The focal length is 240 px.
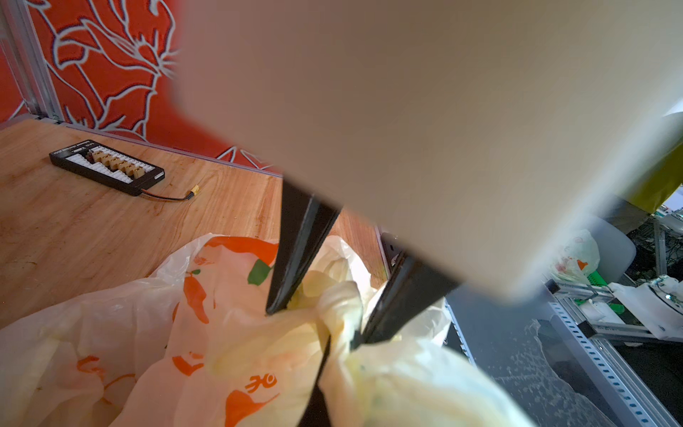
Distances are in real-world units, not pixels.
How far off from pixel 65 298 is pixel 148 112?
1.406ft

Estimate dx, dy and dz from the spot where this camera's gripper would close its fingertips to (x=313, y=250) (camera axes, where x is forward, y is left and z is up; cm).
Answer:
(1.3, 1.4, 3.2)

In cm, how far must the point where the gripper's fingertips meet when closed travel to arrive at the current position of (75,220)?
46.9

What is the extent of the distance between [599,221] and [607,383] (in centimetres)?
73.3

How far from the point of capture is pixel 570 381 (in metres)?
0.446

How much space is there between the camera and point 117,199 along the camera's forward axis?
0.396 m

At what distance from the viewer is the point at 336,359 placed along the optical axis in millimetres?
78

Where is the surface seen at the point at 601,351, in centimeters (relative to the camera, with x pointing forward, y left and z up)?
(53.3, -57.0, -30.4)

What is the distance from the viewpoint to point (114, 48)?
476mm

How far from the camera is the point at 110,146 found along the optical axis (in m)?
0.476

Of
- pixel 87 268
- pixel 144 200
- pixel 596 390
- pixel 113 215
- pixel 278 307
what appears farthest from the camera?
pixel 596 390

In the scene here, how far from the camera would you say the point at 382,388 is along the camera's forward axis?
0.253 feet

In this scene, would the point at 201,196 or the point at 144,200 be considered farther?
the point at 201,196

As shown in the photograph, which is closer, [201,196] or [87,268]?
[87,268]

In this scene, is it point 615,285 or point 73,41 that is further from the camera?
point 615,285

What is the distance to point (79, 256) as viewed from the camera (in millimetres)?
315

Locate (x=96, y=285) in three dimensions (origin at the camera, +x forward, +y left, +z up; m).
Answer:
(0.299, 0.311, -0.093)

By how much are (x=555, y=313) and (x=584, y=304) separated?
0.153m

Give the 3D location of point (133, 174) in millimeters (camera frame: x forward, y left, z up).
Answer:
(429, 381, 54)

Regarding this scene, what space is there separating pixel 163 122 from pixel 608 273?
59.28 inches

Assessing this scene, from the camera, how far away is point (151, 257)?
1.138ft

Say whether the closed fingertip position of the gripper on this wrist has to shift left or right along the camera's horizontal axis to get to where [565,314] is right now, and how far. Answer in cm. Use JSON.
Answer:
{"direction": "right", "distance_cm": 54.1}

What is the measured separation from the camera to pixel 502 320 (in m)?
0.500

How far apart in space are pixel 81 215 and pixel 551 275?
3.410 ft

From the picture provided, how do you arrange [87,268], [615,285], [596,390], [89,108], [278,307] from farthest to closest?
[615,285] → [89,108] → [596,390] → [87,268] → [278,307]

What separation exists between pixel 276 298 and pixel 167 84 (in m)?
0.622

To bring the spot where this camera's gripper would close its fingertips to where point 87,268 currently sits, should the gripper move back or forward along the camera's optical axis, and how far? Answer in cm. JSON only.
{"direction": "forward", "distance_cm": 21.4}
